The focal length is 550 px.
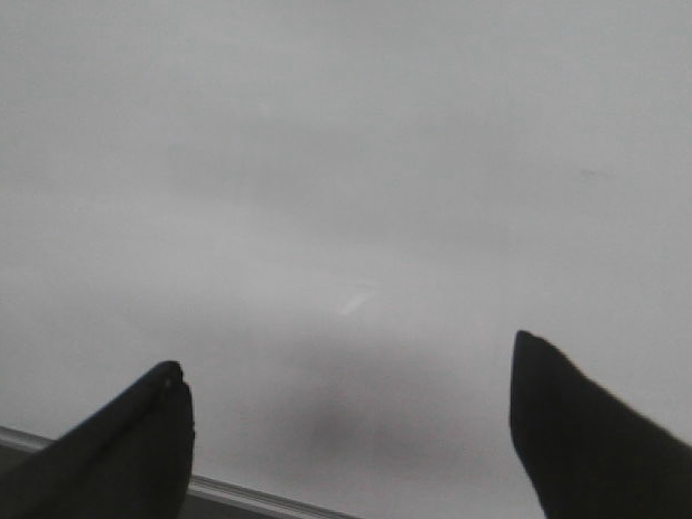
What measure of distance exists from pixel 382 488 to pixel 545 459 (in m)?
0.252

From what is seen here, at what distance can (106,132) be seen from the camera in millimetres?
262

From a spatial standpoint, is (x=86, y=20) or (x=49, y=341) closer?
(x=86, y=20)

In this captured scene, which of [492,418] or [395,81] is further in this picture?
[492,418]

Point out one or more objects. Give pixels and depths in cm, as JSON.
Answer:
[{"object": "metal edge strip", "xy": [258, 500], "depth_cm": 35.7}]

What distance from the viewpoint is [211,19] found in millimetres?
230

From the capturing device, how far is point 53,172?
0.279m

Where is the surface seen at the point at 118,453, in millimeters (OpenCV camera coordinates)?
(-34, 29, 84)

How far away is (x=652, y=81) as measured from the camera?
0.699 ft

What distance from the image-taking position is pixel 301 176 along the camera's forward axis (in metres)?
0.250

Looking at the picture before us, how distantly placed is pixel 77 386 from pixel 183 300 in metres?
0.111

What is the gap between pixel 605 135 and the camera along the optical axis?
0.224 metres

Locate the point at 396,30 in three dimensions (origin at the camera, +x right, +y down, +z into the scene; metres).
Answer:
(0.020, -0.092, 0.218)

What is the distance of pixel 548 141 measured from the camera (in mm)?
228

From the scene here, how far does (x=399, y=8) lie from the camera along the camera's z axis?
8.48 inches

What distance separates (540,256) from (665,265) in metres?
0.052

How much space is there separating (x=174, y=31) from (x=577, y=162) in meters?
0.180

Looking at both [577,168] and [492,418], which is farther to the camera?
[492,418]
